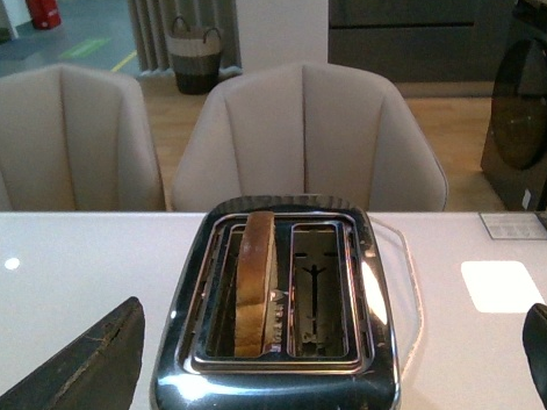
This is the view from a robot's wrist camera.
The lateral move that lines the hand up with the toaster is 2.1 cm to the left.
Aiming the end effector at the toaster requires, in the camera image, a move down.
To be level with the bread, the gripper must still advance 16.4 cm.
